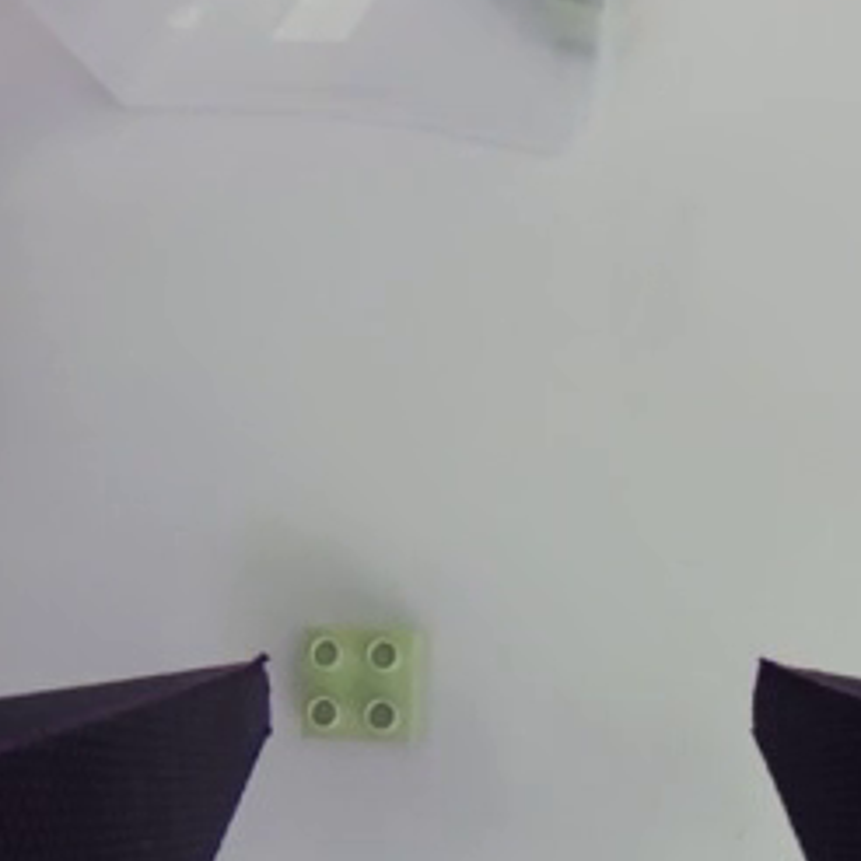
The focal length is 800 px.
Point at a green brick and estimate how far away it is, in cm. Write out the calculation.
Location: (362, 659)
Opposite edges: (364, 628), (364, 740)
Size in pixels = 740 − 628 = 112 px
Physical size ≈ 3.0 cm
Depth = focal length × physical size ÷ size in pixels = 800 × 3.0 ÷ 112 = 21.4 cm
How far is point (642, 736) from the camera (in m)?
0.21
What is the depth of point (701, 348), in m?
0.24
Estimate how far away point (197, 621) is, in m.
0.23
